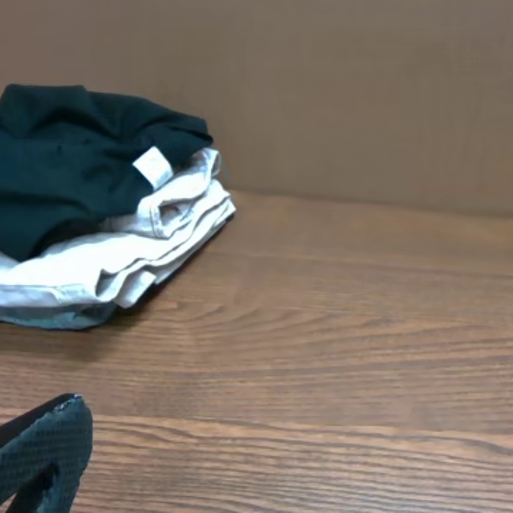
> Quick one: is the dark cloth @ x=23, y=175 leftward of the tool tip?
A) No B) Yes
B
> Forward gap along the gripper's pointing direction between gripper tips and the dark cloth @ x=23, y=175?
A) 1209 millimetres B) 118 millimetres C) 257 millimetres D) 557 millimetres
C
